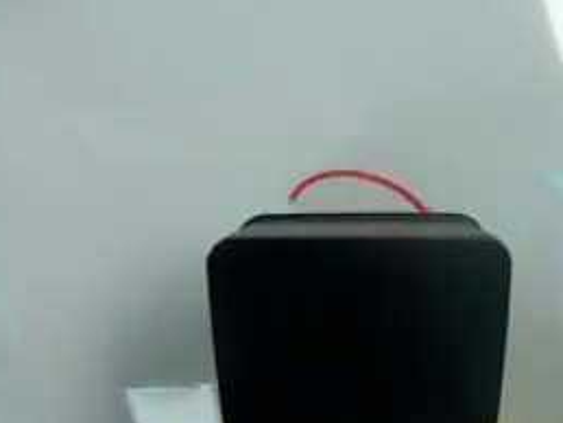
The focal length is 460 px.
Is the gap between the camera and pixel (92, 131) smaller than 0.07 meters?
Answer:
no
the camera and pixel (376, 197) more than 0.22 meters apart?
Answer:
no
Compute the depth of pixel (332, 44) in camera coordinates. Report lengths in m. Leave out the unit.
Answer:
0.101
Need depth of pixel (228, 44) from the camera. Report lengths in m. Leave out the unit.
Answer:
0.109
